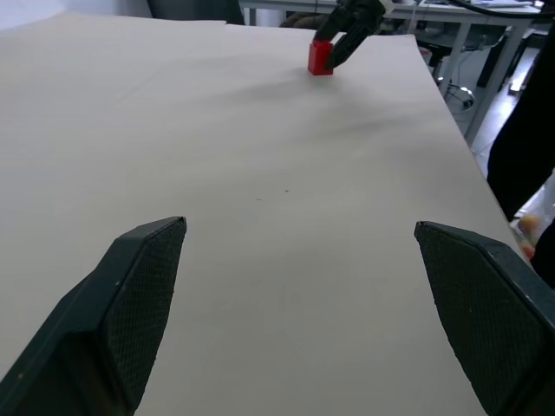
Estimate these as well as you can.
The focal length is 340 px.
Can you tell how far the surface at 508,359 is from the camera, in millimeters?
The surface at 508,359 sits about 63 mm away.
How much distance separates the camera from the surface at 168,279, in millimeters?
Looks like 85 mm.
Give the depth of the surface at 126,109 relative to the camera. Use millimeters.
Estimated at 406 mm.
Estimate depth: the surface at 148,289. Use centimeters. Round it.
Looks like 7 cm.
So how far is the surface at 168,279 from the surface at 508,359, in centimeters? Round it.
It comes to 7 cm.
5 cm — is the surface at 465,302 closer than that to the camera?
Nope
